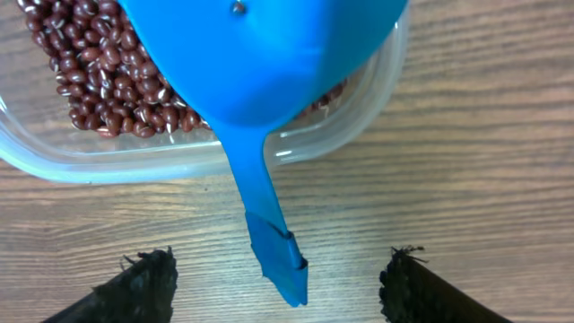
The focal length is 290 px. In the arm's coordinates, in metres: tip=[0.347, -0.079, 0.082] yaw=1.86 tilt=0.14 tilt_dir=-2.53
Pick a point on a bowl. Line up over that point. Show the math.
Bowl: pixel (52, 157)
Going straight down, the gripper lands at: (291, 175)
Error right in the picture ≈ -0.092 m
Error up in the picture ≈ 0.028 m
Picture right, in the arm's axes = (cos(yaw), sin(yaw)) = (cos(1.86), sin(1.86)) = (-0.285, 0.958)
Picture up, in the arm's axes = (-sin(yaw), cos(yaw)) = (-0.958, -0.285)
Move = error right × picture right + error up × picture up = -0.092 × (-0.285, 0.958) + 0.028 × (-0.958, -0.285) = (-0.001, -0.096) m
Target = tip + move = (0.347, -0.079) + (-0.001, -0.096) = (0.346, -0.175) m
Distance to move = √((-0.001)² + (-0.096)²) = 0.096 m
Lined up before the move (within 0.02 m)? 0.096 ≥ 0.02, so no
